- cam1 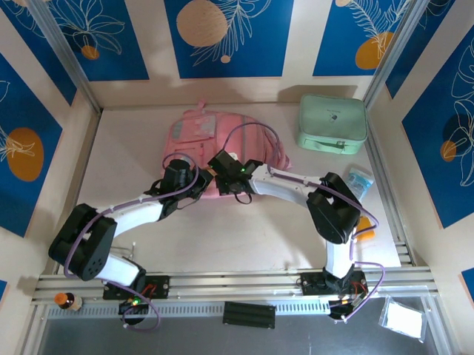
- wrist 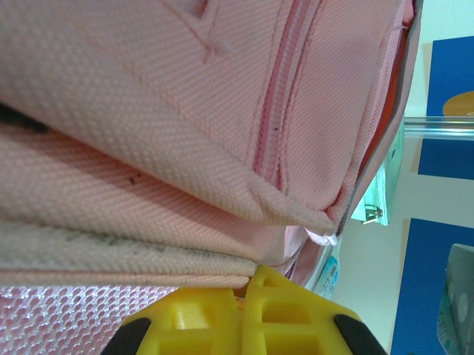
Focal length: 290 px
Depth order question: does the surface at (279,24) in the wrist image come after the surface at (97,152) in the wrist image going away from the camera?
yep

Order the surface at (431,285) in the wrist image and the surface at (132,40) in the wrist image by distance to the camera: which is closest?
Of the surface at (431,285) in the wrist image and the surface at (132,40) in the wrist image, the lower depth value goes to the surface at (132,40) in the wrist image.

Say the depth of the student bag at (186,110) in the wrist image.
Looking through the camera, the student bag at (186,110) in the wrist image is about 6.5 cm away.

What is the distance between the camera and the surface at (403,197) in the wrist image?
The z-distance from the camera to the surface at (403,197) in the wrist image is 69.8 cm.

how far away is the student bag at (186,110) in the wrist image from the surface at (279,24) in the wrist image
The estimated distance from the student bag at (186,110) in the wrist image to the surface at (279,24) in the wrist image is 4.2 cm.

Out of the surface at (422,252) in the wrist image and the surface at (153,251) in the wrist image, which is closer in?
Comparing how far the surface at (422,252) in the wrist image and the surface at (153,251) in the wrist image are from the camera, the nearer is the surface at (153,251) in the wrist image.

